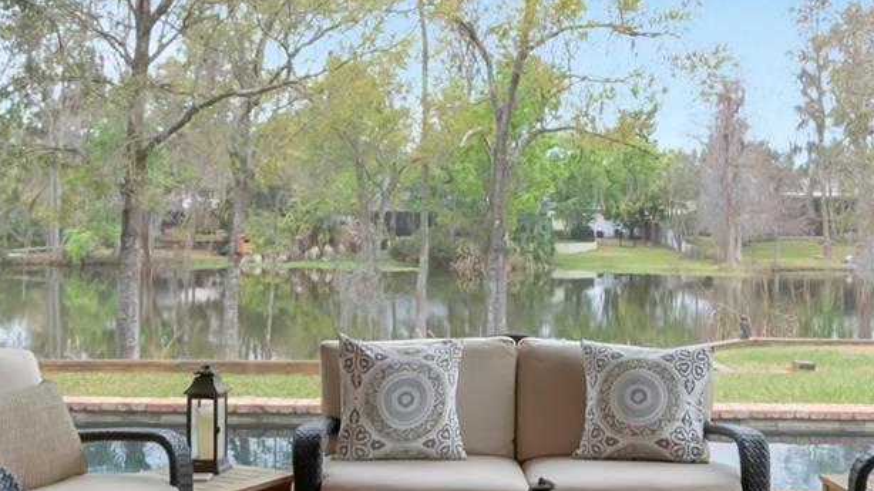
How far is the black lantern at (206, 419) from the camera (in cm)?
419.0
